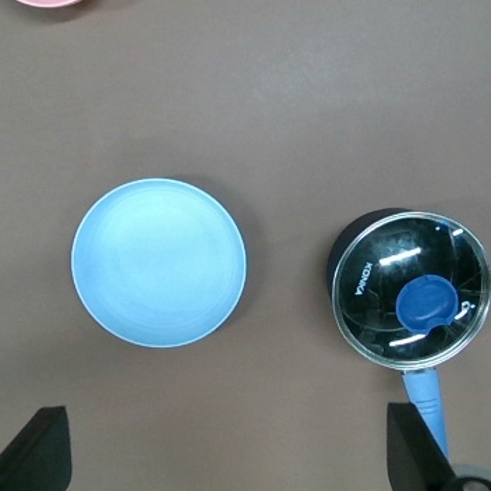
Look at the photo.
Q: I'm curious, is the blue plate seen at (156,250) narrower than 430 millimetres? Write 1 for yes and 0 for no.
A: 1
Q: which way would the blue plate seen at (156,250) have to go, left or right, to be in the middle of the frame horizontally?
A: Right.
